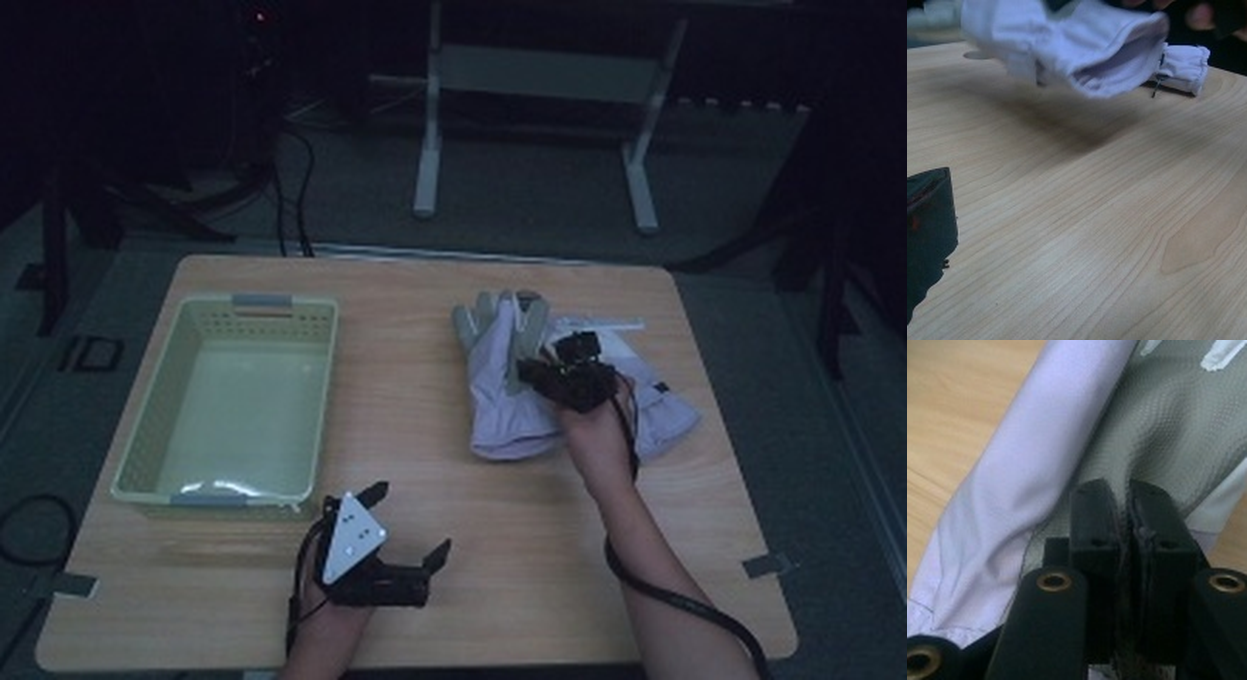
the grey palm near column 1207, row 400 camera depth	106 mm
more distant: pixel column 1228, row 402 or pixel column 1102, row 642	Pixel column 1228, row 402
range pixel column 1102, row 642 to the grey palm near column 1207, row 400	66 mm
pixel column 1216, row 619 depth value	62 mm
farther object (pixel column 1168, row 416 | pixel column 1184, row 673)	Pixel column 1168, row 416
